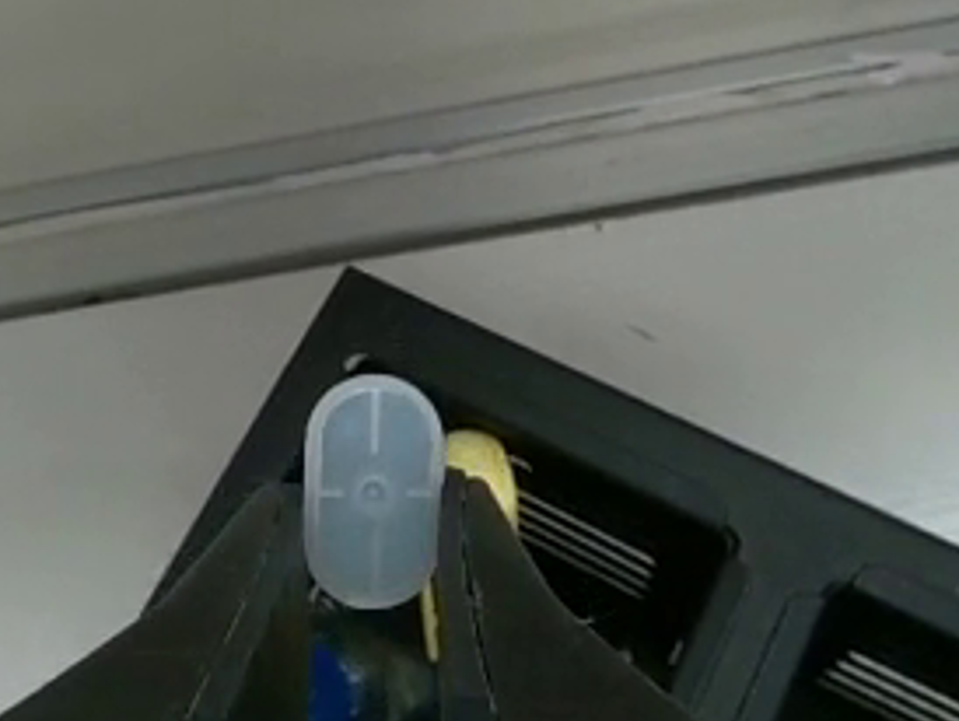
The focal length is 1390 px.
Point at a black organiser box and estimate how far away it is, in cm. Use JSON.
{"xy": [946, 663], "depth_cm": 23.6}
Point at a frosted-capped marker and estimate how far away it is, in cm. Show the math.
Location: (372, 477)
Endpoints: (369, 611), (379, 376)
Size in the image = √((379 − 369)² + (611 − 376)²) = 235 px
Actual size ≈ 2.3 cm
Distance from the camera = focal length × actual size ÷ size in the image = 1390 × 2.3 ÷ 235 = 13.6 cm
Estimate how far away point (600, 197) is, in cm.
41.2
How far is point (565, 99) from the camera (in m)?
0.428
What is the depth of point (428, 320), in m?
0.252
